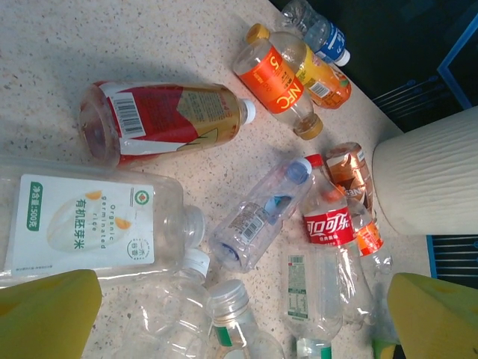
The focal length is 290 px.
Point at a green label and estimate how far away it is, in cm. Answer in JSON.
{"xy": [33, 212], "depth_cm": 17.6}
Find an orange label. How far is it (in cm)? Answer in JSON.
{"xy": [274, 84], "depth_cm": 37.3}
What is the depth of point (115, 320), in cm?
23.9
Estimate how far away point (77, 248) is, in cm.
18.7
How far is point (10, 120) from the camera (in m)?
0.22
